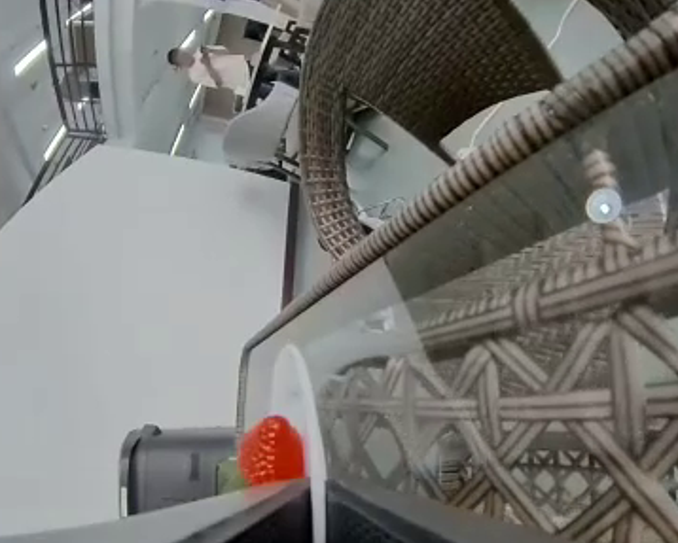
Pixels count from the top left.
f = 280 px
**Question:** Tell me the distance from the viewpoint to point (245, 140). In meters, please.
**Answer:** About 1.286 meters.

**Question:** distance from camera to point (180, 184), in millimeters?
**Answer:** The camera is 2232 millimeters from point (180, 184).

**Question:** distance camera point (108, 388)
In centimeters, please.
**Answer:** About 130.7 centimeters.

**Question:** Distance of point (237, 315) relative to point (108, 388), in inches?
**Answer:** Estimated: 38.6 inches.

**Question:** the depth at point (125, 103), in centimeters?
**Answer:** The camera is 318.0 centimeters from point (125, 103).

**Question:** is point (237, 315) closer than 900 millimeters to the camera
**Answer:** no

